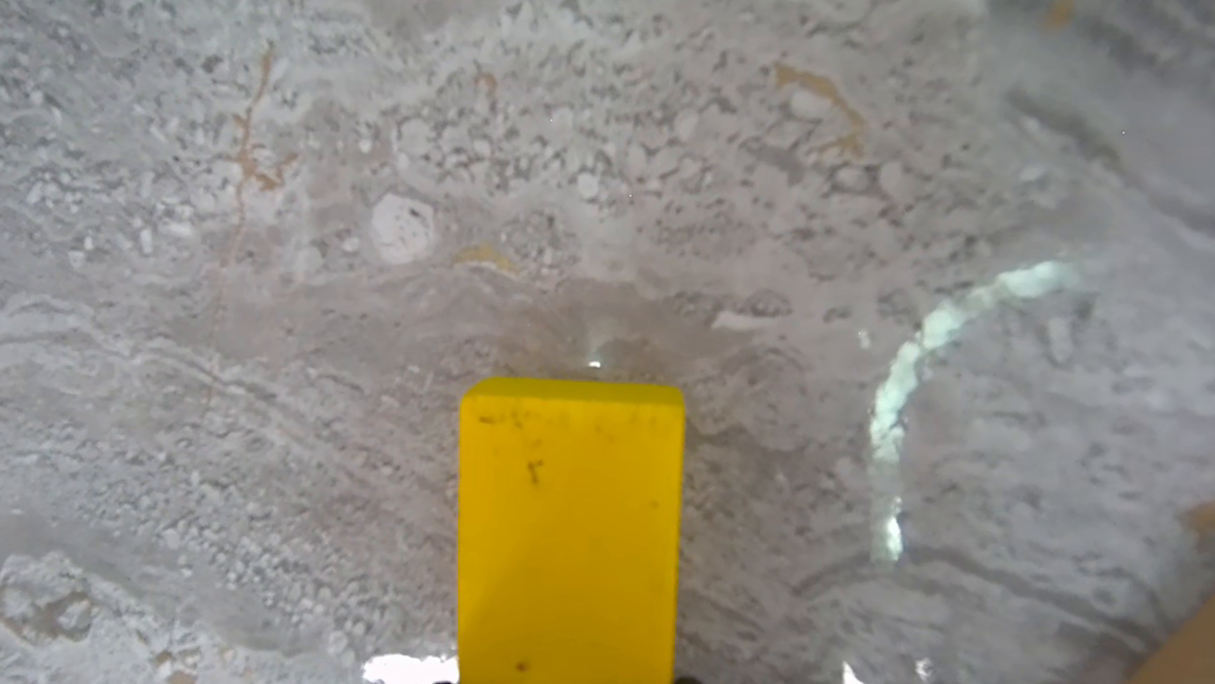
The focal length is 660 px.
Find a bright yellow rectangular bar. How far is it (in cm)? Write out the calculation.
Position in the image: (571, 453)
Edges: (460, 660), (672, 666)
Size in the image = √((672 − 460)² + (666 − 660)²) = 212 px
Actual size ≈ 2.9 cm
Depth = focal length × actual size ÷ size in the image = 660 × 2.9 ÷ 212 = 9.0 cm
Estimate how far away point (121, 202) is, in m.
0.109
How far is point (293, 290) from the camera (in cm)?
10.6
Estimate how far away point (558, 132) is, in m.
0.096
